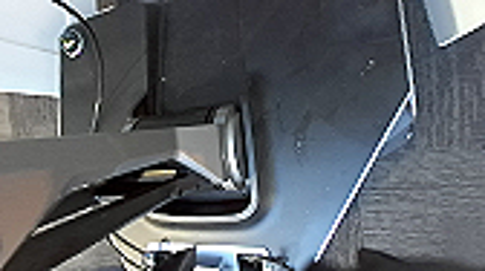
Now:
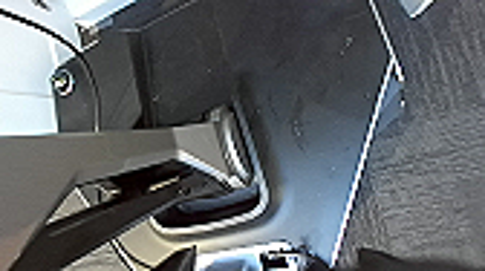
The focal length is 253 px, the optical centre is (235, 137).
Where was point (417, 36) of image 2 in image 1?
[439, 65]
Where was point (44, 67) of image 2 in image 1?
[55, 24]
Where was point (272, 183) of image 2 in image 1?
[264, 190]
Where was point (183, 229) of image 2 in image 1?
[171, 217]
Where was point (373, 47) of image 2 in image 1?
[394, 75]
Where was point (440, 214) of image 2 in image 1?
[418, 243]
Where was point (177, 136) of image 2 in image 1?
[179, 137]
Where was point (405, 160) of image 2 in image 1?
[397, 185]
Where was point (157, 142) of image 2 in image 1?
[158, 143]
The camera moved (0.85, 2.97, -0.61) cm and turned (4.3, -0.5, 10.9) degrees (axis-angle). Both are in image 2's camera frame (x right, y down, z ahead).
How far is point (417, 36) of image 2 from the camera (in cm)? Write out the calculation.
Same point in image 1: (439, 65)
Lens distortion: small
With the camera's turn undone = (439, 65) rotated by (-4.3, 0.5, -10.9) degrees = (422, 48)
Disparity in y = 48 - 36 = 12 px
Pixels from centre = 48 - 137 = -89 px
Depth = (focal length * move down - pixels from centre * move ahead) / disparity = (253 * 2.97 - (-89) * (-0.61)) / 12 = (751.41 - 54.29) / 12 = 697.12 / 12 = 58.1 cm
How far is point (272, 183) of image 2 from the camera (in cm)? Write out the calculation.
Same point in image 1: (264, 190)
Lens distortion: small
With the camera's turn undone = (264, 190) rotated by (-4.3, 0.5, -10.9) degrees = (278, 203)
Disparity in y = 203 - 183 = 20 px
Pixels from centre = 203 - 137 = 66 px
Depth = (focal length * move down - pixels from centre * move ahead) / disparity = (253 * 2.97 - 66 * (-0.61)) / 20 = (751.41 - (-40.26)) / 20 = 791.67 / 20 = 39.6 cm
